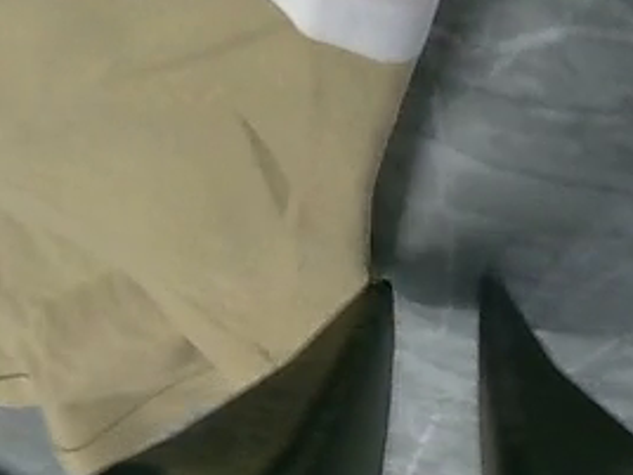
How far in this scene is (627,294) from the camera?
13.3 centimetres

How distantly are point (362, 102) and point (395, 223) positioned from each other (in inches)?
1.19

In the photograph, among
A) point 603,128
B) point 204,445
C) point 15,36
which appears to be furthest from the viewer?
point 15,36

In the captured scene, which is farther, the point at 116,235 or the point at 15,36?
the point at 116,235

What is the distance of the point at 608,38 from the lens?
0.098 m

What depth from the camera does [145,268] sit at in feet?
0.534

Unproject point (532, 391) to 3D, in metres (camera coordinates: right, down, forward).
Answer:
(0.023, 0.016, 0.097)

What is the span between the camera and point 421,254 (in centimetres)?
14.4

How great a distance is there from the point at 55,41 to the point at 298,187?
0.121 ft

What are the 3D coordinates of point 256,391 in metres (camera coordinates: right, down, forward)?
(-0.006, 0.016, 0.102)

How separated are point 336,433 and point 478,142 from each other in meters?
0.045

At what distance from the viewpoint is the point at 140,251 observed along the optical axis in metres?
0.159

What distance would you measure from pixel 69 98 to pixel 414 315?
6.5 centimetres

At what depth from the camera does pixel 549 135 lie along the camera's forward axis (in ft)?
0.371

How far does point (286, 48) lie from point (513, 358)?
0.046 m

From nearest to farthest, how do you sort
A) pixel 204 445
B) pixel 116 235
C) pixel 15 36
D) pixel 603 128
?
1. pixel 204 445
2. pixel 603 128
3. pixel 15 36
4. pixel 116 235

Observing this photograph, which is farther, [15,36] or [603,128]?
[15,36]

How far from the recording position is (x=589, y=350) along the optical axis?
149 millimetres

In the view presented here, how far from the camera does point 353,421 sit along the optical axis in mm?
101

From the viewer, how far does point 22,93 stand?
5.41 inches

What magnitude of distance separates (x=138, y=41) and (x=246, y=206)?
0.099ft

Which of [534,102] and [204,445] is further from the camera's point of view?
[534,102]

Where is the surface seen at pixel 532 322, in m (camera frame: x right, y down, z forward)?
(0.035, 0.014, 0.148)
